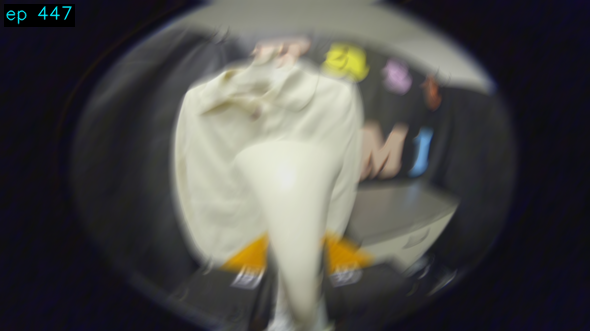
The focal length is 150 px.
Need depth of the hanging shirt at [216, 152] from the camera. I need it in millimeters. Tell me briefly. From where the picture was taken, the hanging shirt at [216, 152] is about 251 mm away.
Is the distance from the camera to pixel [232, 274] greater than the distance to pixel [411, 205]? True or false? False
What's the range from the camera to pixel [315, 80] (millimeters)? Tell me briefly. The z-distance from the camera to pixel [315, 80] is 244 mm.
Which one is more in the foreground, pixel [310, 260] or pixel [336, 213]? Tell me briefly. Comparing pixel [310, 260] and pixel [336, 213], the smaller distance from the camera belongs to pixel [310, 260].
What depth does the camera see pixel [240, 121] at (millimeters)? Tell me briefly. In this image, the depth of pixel [240, 121] is roughly 241 mm.
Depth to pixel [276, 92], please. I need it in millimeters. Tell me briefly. From the lens, pixel [276, 92] is about 225 mm away.
